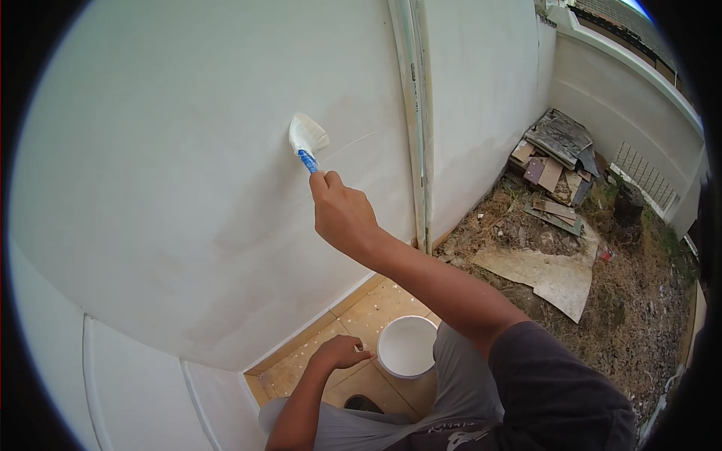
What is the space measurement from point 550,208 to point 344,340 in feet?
4.374

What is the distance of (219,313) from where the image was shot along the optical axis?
0.470m

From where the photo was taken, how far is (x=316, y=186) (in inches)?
11.70

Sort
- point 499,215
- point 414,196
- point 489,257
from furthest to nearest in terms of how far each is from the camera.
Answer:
1. point 499,215
2. point 489,257
3. point 414,196

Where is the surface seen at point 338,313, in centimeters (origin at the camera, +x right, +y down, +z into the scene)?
(-9.6, 33.1, 87.9)

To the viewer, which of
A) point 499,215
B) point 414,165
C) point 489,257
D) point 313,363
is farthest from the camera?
point 499,215

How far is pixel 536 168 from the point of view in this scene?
1137 mm

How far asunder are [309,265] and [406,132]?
1.406 feet

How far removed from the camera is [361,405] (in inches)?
22.98

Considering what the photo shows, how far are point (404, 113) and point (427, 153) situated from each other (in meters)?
0.141

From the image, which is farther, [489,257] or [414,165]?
[489,257]

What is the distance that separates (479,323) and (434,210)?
0.600m

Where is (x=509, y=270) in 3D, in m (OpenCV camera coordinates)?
(0.678, 0.188, 0.900)

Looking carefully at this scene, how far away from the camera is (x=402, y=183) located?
643 mm

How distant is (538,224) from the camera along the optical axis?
3.363ft

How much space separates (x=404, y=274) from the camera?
0.289 meters

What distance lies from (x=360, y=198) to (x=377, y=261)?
8.7cm

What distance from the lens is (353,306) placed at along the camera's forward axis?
34.84 inches

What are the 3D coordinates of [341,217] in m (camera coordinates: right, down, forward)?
(-0.025, -0.016, 0.288)

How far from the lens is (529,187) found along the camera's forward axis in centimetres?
115.8

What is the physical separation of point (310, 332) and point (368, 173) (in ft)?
2.036

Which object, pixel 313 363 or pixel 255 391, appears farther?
pixel 255 391
